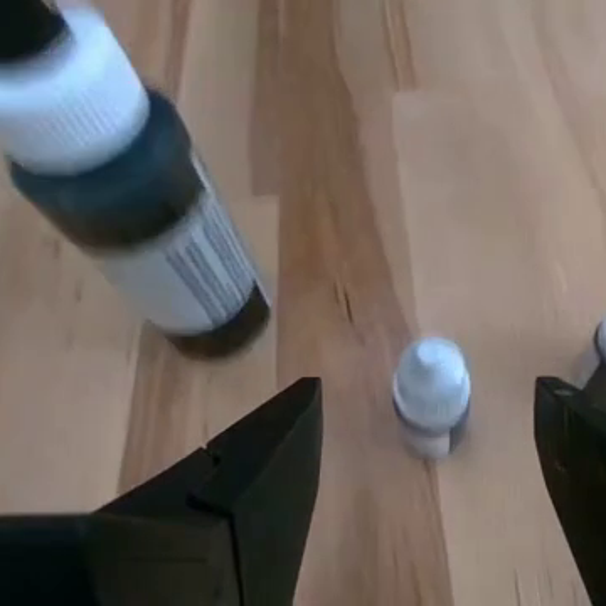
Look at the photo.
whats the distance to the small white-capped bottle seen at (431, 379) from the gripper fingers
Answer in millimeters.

4 millimeters

